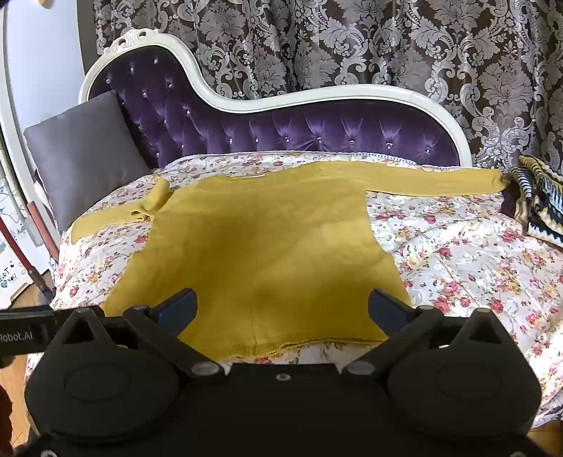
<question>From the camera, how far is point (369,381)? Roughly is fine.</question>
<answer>2in.</answer>
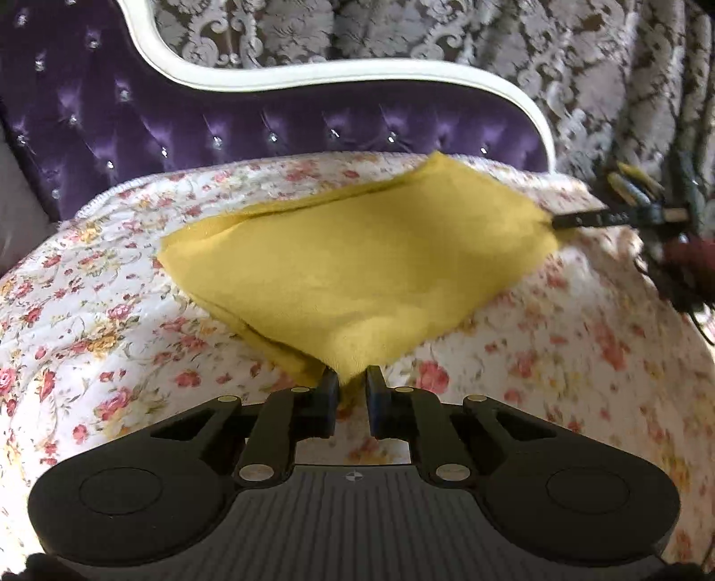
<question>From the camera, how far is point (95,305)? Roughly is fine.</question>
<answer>8in.</answer>
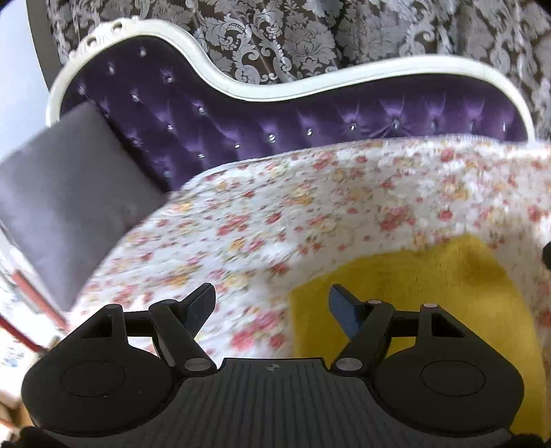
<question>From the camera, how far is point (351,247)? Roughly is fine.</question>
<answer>11in.</answer>
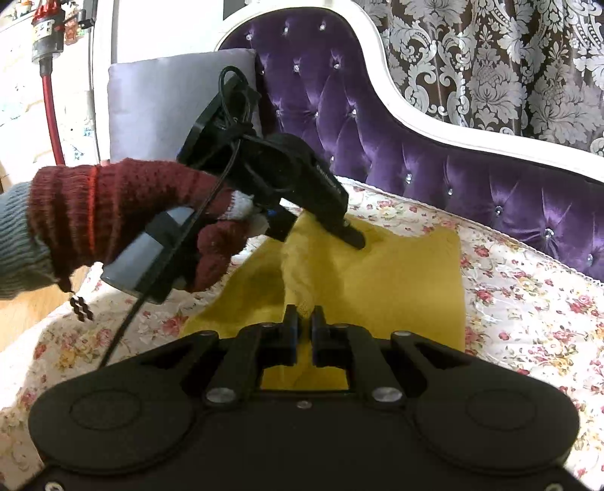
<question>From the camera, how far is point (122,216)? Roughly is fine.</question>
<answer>6in.</answer>
